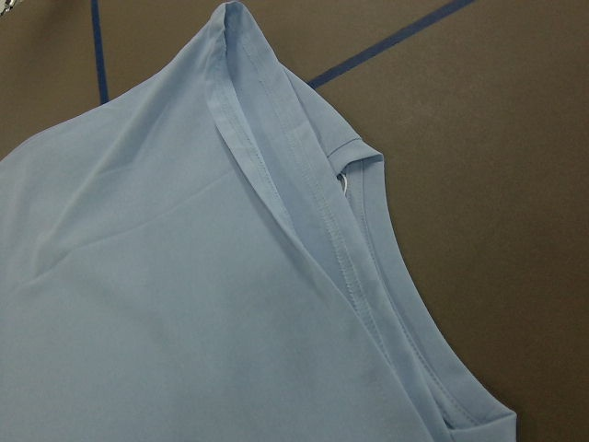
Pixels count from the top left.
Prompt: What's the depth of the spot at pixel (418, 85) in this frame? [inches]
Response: 11.5in

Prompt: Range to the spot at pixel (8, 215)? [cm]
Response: 40.3cm

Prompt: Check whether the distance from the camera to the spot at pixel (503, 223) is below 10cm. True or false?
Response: false

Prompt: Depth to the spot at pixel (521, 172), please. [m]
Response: 0.243m

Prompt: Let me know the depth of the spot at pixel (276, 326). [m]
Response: 0.262m

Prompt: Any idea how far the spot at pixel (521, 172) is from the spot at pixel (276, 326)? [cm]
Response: 17.0cm

